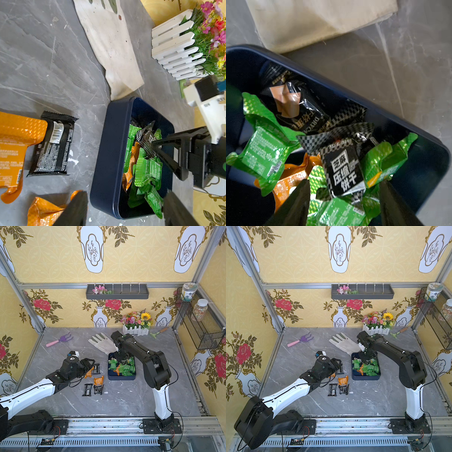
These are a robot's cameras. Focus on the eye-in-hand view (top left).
[request] Tell me the sideways distance I'd have to cover to line up with the crumpled orange packet at (45,217).
[1] 0.092 metres to the left [2] 0.092 metres to the right
[reply] 1
[request] Please tell me the depth of the crumpled orange packet at (45,217) as seen from the camera.
[1] 0.175 metres [2] 0.123 metres [3] 0.086 metres [4] 0.060 metres
[reply] 1
[request] how much up/down does the arm need to go, in the tool frame, to face the crumpled orange packet at (45,217) straight on
[1] 0.091 metres up [2] 0.091 metres down
[reply] 2
